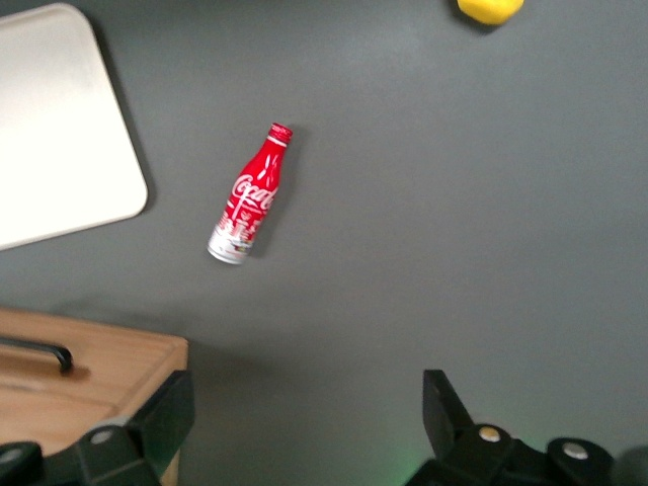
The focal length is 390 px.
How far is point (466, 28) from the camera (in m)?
0.483
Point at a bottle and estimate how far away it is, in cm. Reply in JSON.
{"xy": [255, 187], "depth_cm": 48.3}
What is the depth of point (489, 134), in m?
0.512
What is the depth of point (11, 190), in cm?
53.3
